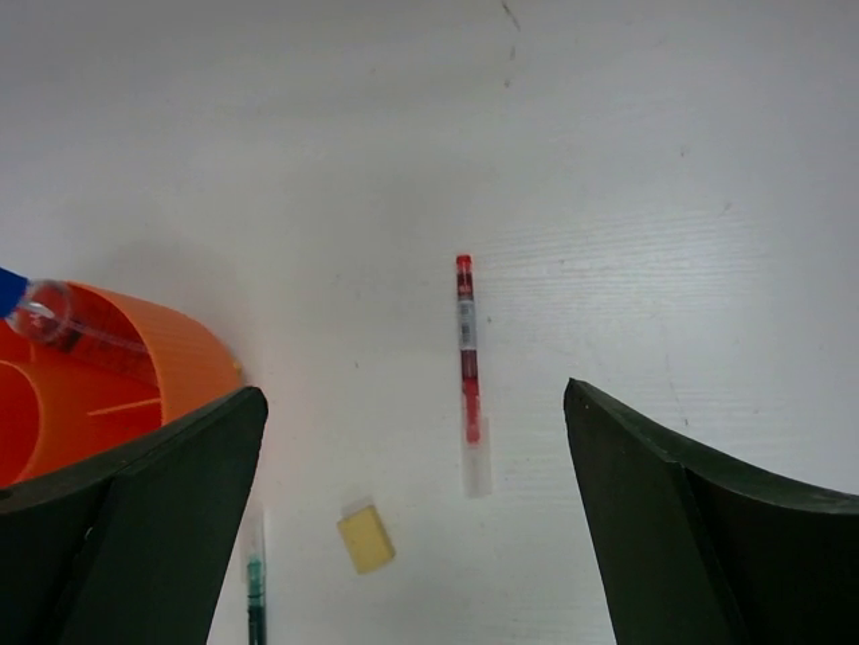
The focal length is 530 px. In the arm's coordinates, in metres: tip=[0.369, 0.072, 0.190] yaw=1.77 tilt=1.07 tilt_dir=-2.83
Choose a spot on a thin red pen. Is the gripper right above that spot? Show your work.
Thin red pen: pixel (466, 360)
Spot straight below the gripper: (481, 409)
Offset right in the image ≈ -0.008 m
Offset up in the image ≈ 0.029 m
Image right, in the arm's axes = (cos(yaw), sin(yaw)) = (cos(1.77), sin(1.77)) = (-0.198, 0.980)
Image up, in the arm's axes = (-sin(yaw), cos(yaw)) = (-0.980, -0.198)
Move = offset right · image right + offset up · image up = -0.008 · (-0.198, 0.980) + 0.029 · (-0.980, -0.198) = (-0.027, -0.014) m
Goal = tip + move = (0.369, 0.072) + (-0.027, -0.014) = (0.342, 0.058) m
Length of the move = √((-0.027)² + (-0.014)²) = 0.030 m
Lined up (within 0.02 m)? 0.030 ≥ 0.02, so no
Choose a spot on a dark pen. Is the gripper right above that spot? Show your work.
Dark pen: pixel (254, 586)
Spot straight below the gripper: (481, 409)
Offset right in the image ≈ -0.142 m
Offset up in the image ≈ -0.104 m
Image right, in the arm's axes = (cos(yaw), sin(yaw)) = (cos(1.77), sin(1.77)) = (-0.198, 0.980)
Image up, in the arm's axes = (-sin(yaw), cos(yaw)) = (-0.980, -0.198)
Move = offset right · image right + offset up · image up = -0.142 · (-0.198, 0.980) + (-0.104) · (-0.980, -0.198) = (0.130, -0.119) m
Goal = tip + move = (0.369, 0.072) + (0.130, -0.119) = (0.499, -0.047) m
Length of the move = √(0.130² + (-0.119)²) = 0.176 m
Lined up (within 0.02 m)? 0.176 ≥ 0.02, so no
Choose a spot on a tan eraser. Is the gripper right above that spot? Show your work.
Tan eraser: pixel (365, 538)
Spot straight below the gripper: (481, 409)
Offset right in the image ≈ -0.070 m
Offset up in the image ≈ -0.073 m
Image right, in the arm's axes = (cos(yaw), sin(yaw)) = (cos(1.77), sin(1.77)) = (-0.198, 0.980)
Image up, in the arm's axes = (-sin(yaw), cos(yaw)) = (-0.980, -0.198)
Move = offset right · image right + offset up · image up = -0.070 · (-0.198, 0.980) + (-0.073) · (-0.980, -0.198) = (0.085, -0.054) m
Goal = tip + move = (0.369, 0.072) + (0.085, -0.054) = (0.454, 0.018) m
Length of the move = √(0.085² + (-0.054)²) = 0.101 m
Lined up (within 0.02 m)? 0.101 ≥ 0.02, so no
